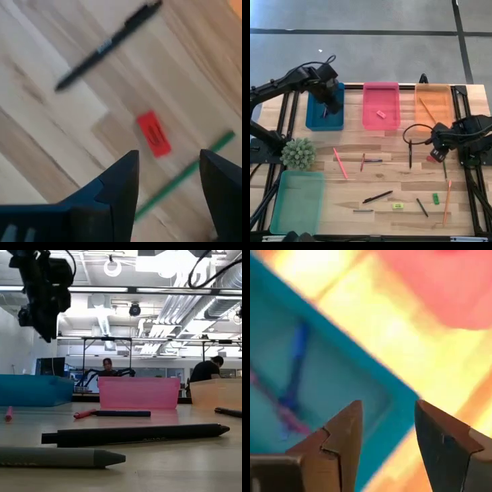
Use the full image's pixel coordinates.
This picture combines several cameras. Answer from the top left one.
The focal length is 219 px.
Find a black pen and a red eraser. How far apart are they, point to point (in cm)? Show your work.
Black pen: pixel (108, 45), depth ~ 22.9 cm
Red eraser: pixel (154, 133), depth ~ 23.9 cm
Offset across the image ~ 10.4 cm
Depth offset = 23.9 - 22.9 = 1.0 cm
Distance = sqrt(offset across the image**2 + depth offset**2) = sqrt(10.4**2 + 1.0**2) = 10.4 cm
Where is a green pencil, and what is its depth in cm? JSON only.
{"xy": [184, 176], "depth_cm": 24.7}
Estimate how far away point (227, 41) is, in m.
0.224
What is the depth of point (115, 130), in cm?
24.3
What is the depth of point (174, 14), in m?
0.223
